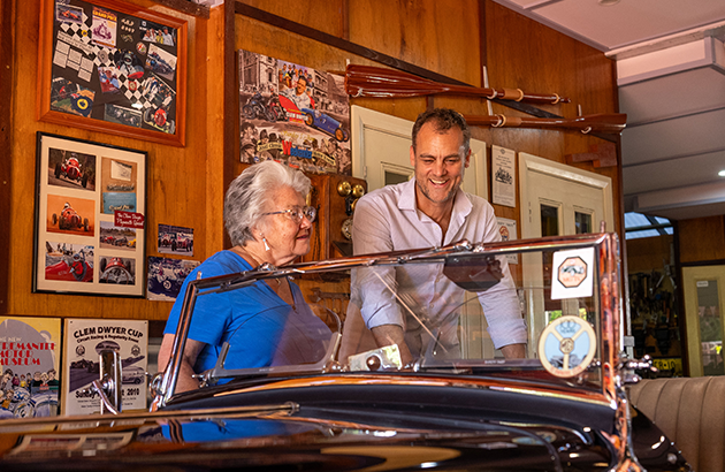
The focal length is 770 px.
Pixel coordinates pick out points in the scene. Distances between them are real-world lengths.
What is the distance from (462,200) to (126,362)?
58.1 inches

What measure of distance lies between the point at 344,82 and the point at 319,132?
34cm

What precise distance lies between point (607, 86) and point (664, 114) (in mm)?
893

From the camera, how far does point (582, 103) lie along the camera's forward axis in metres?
5.78

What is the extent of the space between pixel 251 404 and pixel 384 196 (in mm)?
1100

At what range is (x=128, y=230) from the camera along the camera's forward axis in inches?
121

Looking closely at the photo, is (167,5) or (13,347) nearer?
(13,347)

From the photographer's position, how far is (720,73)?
572 cm

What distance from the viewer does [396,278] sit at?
1.56m

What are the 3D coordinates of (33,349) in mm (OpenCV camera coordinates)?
(-1167, 403, 2744)

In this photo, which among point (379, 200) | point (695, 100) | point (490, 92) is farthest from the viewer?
point (695, 100)

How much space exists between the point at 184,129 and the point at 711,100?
15.4ft

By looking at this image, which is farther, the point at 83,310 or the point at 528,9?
the point at 528,9

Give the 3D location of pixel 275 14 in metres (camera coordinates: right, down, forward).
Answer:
(-0.41, -1.04, 3.62)

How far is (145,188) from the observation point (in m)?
3.13

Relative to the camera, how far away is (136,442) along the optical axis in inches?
41.4

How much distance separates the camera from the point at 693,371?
10.5 meters

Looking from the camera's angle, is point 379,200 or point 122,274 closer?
point 379,200

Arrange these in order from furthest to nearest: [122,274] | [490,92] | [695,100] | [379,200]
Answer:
[695,100]
[490,92]
[122,274]
[379,200]

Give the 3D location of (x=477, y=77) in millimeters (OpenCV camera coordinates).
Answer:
(714, -987, 4816)

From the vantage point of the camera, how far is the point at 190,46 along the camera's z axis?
3.42 metres

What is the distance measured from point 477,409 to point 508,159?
371 centimetres

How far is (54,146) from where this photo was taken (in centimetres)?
288
